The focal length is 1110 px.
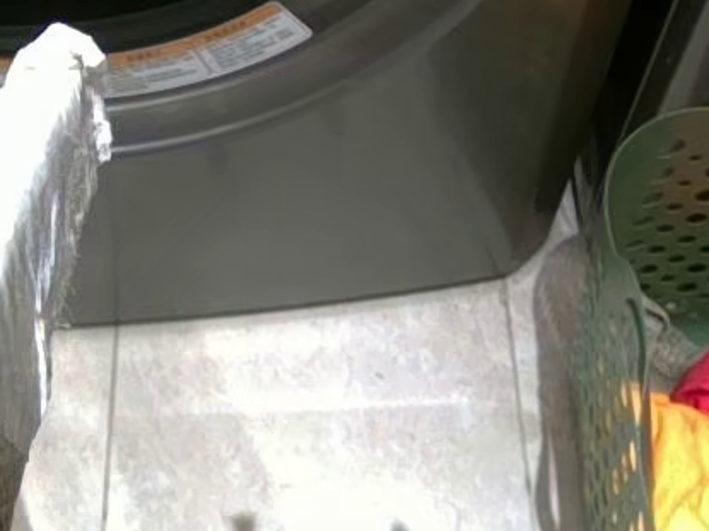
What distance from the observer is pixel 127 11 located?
2.076 feet

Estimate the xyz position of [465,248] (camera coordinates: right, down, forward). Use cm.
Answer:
(8.4, -1.6, 86.8)

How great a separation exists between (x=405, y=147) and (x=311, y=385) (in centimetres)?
26.5

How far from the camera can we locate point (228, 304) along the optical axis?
90.5 cm

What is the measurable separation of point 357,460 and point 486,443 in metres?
0.102

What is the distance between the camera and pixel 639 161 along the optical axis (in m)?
0.696

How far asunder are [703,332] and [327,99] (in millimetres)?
410

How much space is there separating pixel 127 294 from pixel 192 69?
26.0 cm

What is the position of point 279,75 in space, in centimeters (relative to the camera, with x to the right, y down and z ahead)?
(-4.7, -11.5, 66.1)

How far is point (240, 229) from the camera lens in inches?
31.23

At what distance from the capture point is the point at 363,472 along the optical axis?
0.884 metres

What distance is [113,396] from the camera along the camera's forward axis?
90.8 cm

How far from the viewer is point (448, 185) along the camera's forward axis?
2.540 feet

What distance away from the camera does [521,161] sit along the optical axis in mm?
764

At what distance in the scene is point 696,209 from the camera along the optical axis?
773mm

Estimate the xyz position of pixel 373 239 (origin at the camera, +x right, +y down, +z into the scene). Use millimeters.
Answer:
(12, -21, 832)
